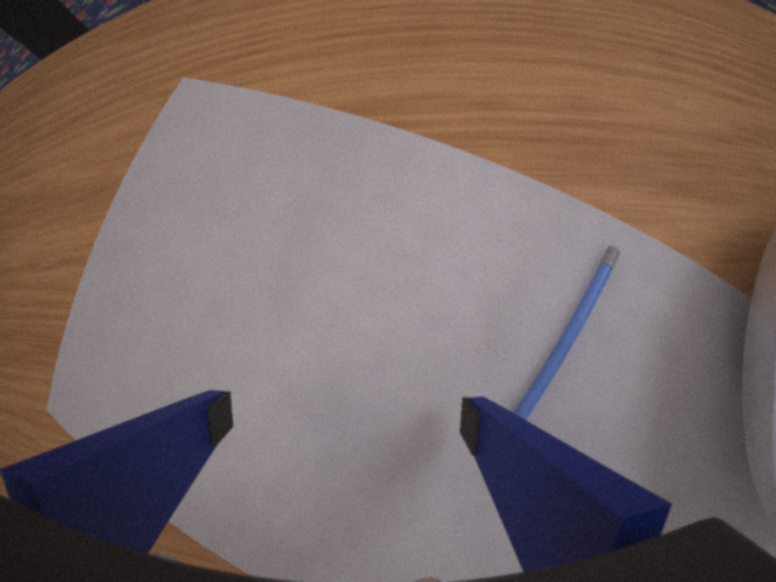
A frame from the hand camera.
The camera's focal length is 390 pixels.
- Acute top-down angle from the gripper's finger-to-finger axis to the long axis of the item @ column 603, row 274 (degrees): 57 degrees
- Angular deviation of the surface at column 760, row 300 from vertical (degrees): 22 degrees
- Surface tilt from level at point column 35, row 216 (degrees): 0 degrees
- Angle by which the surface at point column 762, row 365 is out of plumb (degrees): 11 degrees
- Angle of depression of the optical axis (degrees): 80 degrees
